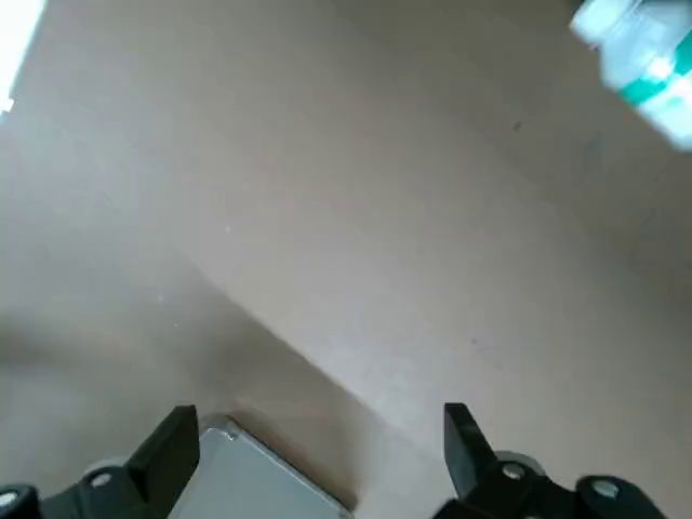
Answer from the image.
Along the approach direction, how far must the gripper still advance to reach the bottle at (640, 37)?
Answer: approx. 8.4 cm
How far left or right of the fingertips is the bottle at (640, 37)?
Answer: right by 16.3 cm
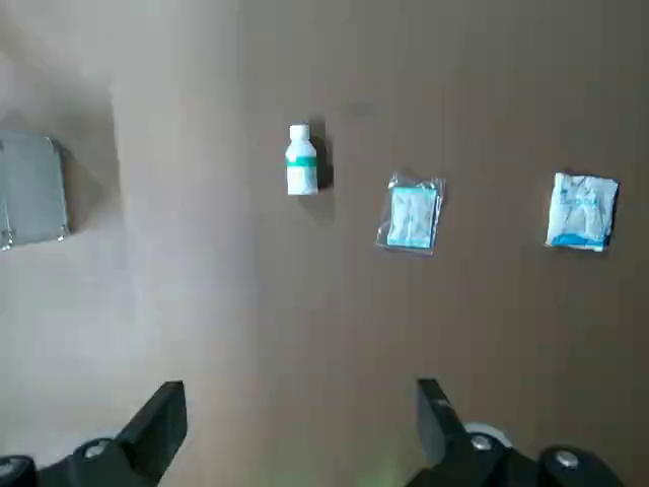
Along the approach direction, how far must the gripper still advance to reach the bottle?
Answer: approx. 42.3 cm
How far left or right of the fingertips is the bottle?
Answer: left by 2.9 cm
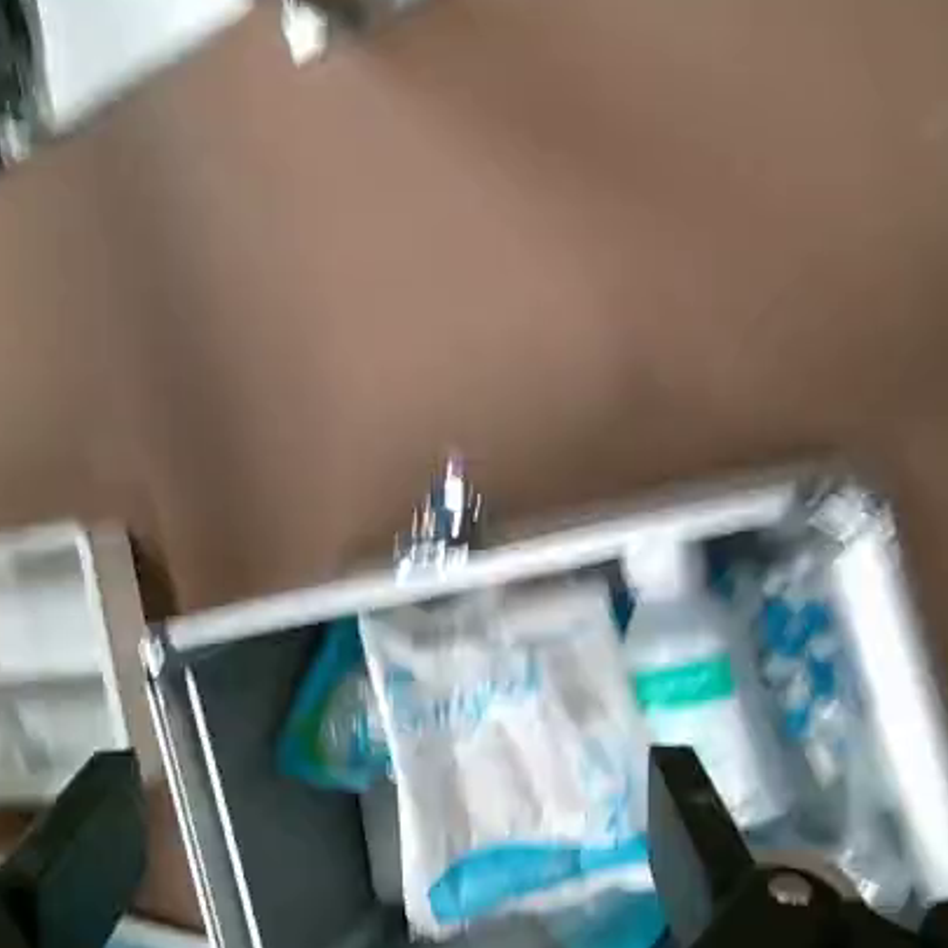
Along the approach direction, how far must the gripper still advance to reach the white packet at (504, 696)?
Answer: approx. 14.9 cm
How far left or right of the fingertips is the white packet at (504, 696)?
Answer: right by 2.6 cm
